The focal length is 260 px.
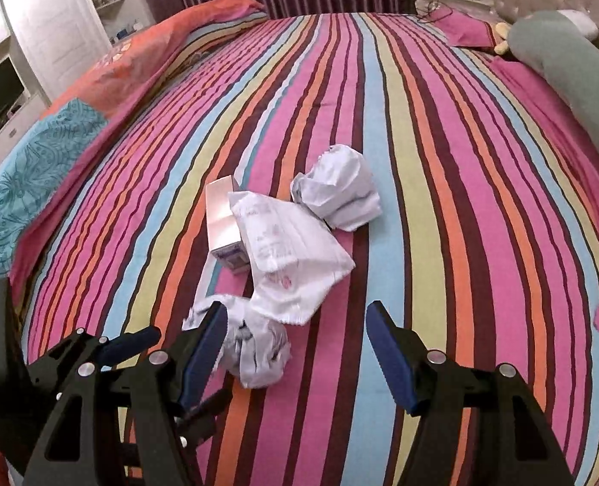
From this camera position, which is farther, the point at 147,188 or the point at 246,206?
the point at 147,188

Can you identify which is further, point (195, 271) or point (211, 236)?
point (195, 271)

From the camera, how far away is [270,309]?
0.543ft

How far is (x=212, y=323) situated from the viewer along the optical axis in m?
0.094

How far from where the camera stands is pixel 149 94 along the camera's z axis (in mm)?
540

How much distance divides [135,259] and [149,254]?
0.94 inches

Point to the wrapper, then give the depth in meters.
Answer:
(289, 257), 0.167 meters

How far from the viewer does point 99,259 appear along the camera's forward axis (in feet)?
0.944

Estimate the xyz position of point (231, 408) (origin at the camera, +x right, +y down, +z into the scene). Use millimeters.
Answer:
(-54, 132, 175)

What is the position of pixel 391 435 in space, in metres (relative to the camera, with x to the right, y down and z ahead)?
(0.067, 0.140, 0.144)

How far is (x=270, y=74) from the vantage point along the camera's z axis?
0.473 m

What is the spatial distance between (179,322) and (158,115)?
0.493 meters

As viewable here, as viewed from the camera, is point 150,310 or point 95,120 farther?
point 95,120

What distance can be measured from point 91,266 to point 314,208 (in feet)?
1.045

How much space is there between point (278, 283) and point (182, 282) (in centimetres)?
13.1

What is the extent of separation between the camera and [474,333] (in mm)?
169

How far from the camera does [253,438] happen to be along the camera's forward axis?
15.9 centimetres

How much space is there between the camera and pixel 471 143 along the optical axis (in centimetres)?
28.0
